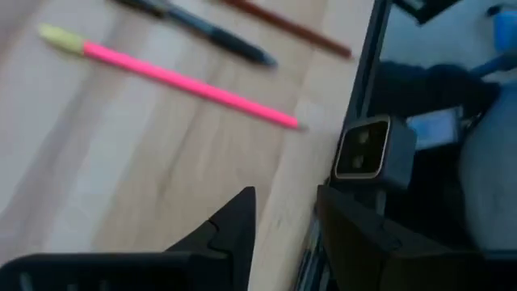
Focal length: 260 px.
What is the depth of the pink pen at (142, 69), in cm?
15.3
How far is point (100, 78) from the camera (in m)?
0.150
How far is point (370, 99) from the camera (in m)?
0.209
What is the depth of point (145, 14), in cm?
16.3
